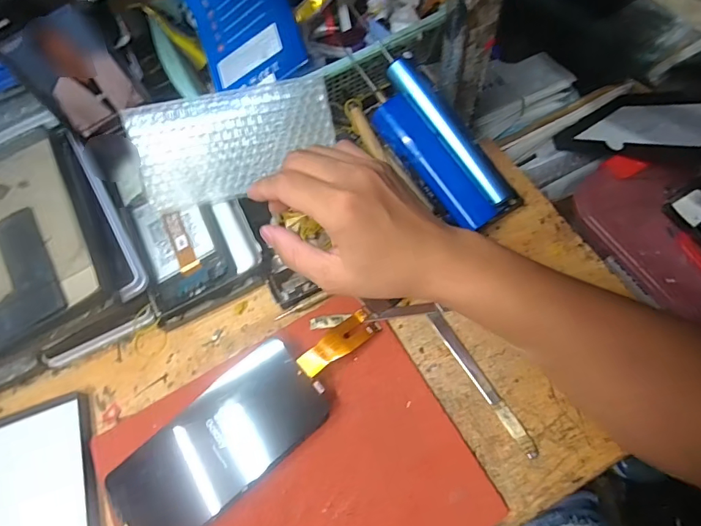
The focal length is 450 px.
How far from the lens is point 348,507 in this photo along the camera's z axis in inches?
12.58

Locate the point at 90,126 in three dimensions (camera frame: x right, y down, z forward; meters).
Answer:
(-0.229, -0.120, 0.392)

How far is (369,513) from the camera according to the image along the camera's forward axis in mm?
317

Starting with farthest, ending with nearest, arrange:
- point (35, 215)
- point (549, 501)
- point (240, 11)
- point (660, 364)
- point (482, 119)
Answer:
1. point (482, 119)
2. point (240, 11)
3. point (35, 215)
4. point (549, 501)
5. point (660, 364)

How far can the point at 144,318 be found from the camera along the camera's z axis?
390 millimetres

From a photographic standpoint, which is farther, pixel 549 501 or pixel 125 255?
pixel 125 255

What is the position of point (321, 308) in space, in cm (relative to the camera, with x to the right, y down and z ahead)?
(-2.5, 3.9, 38.7)

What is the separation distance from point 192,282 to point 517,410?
0.906 ft

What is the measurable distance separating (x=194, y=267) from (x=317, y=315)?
0.368ft

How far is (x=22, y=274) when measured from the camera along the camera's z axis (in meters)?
0.343

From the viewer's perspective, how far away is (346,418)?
34.4cm

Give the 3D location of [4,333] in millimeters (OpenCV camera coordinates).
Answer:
(-255, 52, 329)

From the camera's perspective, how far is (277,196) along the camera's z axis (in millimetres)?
289

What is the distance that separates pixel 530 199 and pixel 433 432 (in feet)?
0.724

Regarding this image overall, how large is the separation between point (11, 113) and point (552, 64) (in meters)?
0.565

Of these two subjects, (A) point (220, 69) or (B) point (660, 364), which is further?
(A) point (220, 69)

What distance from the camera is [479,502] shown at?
1.032 ft

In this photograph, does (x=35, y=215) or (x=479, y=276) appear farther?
(x=35, y=215)

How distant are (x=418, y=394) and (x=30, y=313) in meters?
0.298

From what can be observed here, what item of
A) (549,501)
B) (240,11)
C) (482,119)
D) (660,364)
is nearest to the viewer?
(660,364)

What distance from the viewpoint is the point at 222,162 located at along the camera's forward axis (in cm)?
38.6

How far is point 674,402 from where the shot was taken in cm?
26.5

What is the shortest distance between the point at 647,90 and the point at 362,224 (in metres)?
0.449
